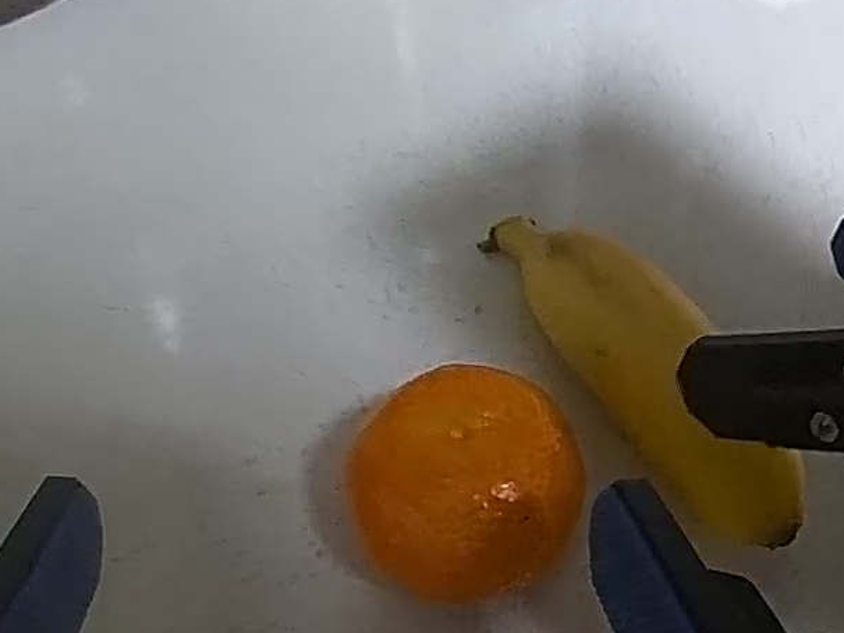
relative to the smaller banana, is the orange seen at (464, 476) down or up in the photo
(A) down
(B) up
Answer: A
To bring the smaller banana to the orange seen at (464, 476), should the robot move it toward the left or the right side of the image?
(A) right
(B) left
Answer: B
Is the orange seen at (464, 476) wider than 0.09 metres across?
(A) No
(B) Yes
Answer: A
